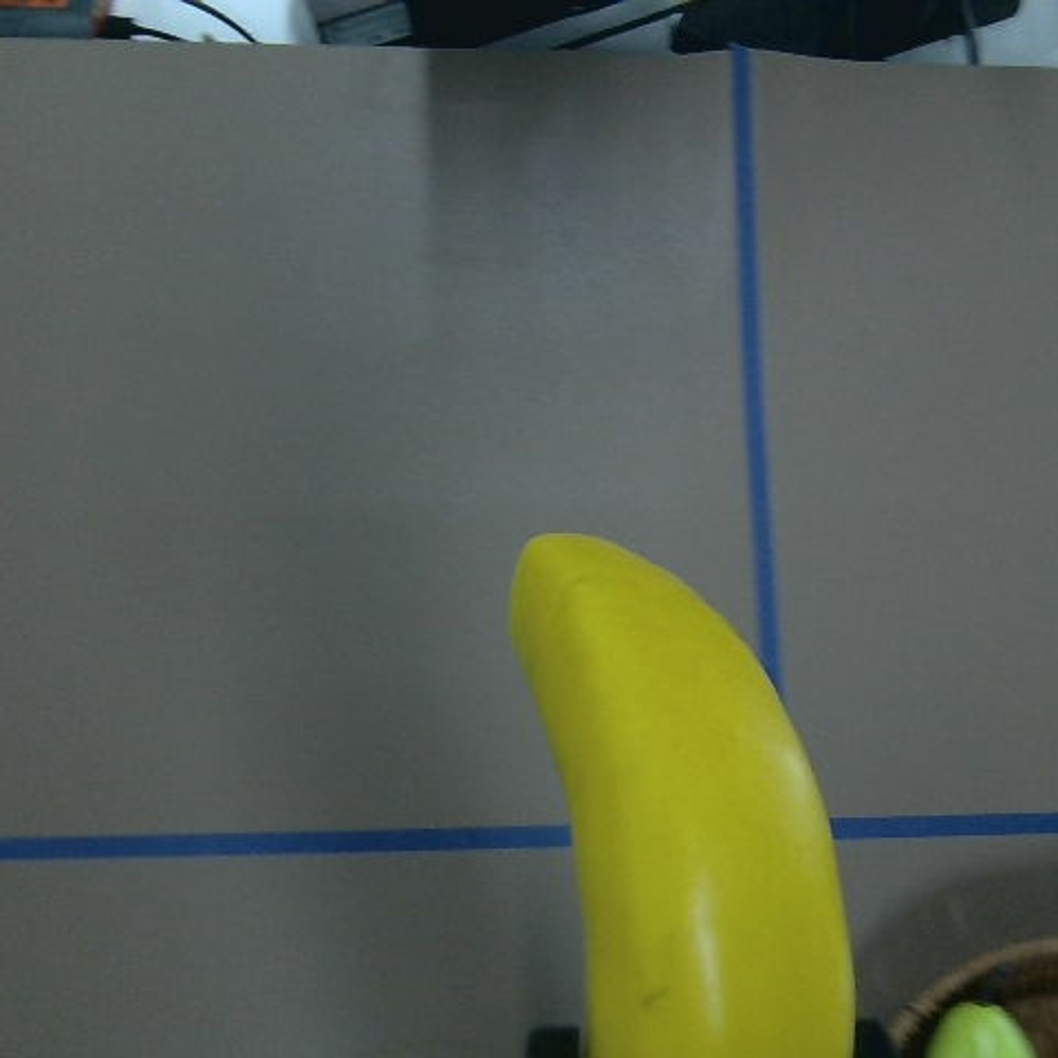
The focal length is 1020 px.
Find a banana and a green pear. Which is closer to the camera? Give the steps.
Banana: pixel (717, 953), depth ≈ 12.5 cm
Green pear: pixel (966, 1026), depth ≈ 43.8 cm
Compare the depths: 12.5 < 43.8
Answer: banana
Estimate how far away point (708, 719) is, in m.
0.148
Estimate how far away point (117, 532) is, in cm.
48.8
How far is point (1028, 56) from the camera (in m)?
0.582
